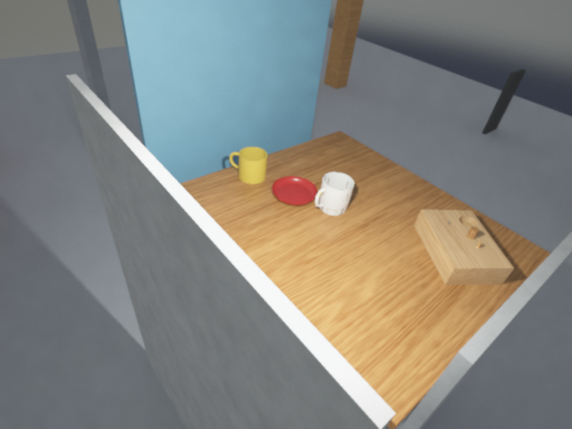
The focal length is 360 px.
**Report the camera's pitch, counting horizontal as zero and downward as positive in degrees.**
40 deg

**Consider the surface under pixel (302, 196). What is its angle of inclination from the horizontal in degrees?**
0 deg

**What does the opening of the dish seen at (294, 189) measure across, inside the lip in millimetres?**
137 mm

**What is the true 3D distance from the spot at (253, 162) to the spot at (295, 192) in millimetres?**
158 mm

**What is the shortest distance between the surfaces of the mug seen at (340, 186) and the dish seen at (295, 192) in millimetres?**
11 mm

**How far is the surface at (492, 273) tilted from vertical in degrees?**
0 deg

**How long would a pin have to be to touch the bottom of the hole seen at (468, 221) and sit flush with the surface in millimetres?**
19 mm

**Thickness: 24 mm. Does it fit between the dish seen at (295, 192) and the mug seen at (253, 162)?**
yes

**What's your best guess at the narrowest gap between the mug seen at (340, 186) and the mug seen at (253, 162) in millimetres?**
194 mm

